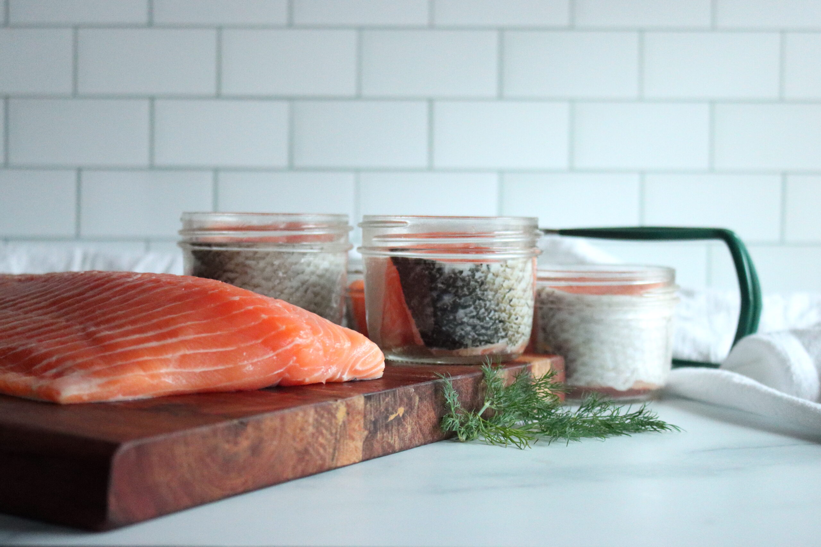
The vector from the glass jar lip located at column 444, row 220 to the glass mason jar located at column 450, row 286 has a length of 0.03 meters.
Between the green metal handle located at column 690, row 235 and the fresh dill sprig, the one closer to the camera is the fresh dill sprig.
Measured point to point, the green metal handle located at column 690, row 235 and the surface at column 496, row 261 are 0.13 meters apart.
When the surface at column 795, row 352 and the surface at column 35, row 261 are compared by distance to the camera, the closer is the surface at column 795, row 352.
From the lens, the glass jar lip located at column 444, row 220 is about 0.56 meters away.
